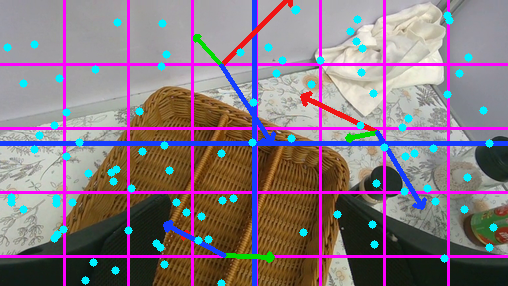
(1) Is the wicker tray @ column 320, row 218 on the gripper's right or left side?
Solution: right
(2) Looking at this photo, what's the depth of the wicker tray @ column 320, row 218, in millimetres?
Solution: around 394 mm
